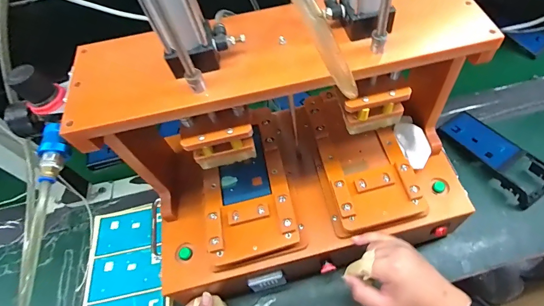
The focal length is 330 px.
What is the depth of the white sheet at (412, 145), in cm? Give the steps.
Edge pixels: (400, 121), (424, 167)
Actual span ≈ 8.0 cm
Span in pixels = √((424 - 400)² + (167 - 121)²) = 52 px
Depth = focal length · actual span / span in pixels = 330 · 8.0 / 52 = 50.8 cm
